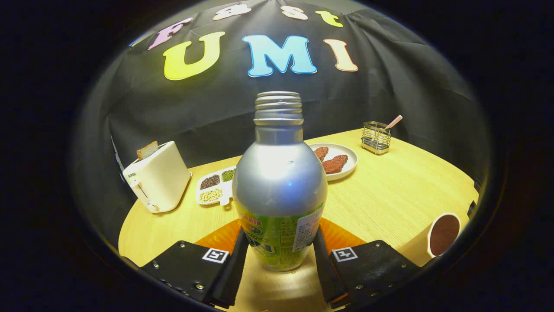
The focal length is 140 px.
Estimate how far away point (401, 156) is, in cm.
35.3
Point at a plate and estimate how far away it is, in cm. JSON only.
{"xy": [337, 150], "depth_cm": 43.3}
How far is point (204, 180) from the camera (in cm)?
37.5
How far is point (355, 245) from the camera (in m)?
0.078
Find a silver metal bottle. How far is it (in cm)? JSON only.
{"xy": [279, 181], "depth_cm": 7.3}
